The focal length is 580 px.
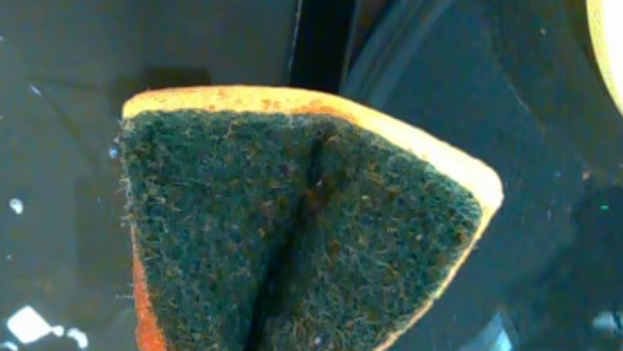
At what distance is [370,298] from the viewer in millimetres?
80

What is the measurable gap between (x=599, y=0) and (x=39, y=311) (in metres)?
0.203

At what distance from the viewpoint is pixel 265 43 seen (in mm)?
182

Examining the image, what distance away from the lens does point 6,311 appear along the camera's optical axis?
171 mm

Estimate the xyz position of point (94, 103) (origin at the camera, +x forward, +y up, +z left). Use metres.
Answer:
(0.171, 0.022, 0.066)

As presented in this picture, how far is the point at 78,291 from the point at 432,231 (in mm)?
136

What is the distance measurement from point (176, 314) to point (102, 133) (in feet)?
0.357

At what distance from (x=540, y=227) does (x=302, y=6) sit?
117mm

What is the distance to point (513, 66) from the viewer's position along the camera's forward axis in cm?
20.6

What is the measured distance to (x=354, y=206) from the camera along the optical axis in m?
0.079

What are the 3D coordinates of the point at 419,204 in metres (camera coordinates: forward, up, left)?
(0.079, -0.004, -0.014)

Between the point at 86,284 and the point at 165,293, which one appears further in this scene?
the point at 86,284

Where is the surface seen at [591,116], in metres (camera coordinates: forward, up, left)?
(0.216, 0.021, -0.098)

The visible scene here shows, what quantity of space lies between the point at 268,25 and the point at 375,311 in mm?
123

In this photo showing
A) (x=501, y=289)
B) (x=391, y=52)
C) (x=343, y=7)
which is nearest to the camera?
(x=343, y=7)

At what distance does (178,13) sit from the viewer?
0.174m

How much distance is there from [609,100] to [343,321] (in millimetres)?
176

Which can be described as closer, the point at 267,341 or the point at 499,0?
the point at 267,341

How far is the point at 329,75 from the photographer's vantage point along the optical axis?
6.39 inches

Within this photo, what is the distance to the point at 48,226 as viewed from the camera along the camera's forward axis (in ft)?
0.562

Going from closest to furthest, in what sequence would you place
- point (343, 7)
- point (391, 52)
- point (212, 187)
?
point (212, 187) < point (343, 7) < point (391, 52)

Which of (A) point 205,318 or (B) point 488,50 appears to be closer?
(A) point 205,318

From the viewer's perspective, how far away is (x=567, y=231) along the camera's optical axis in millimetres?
221
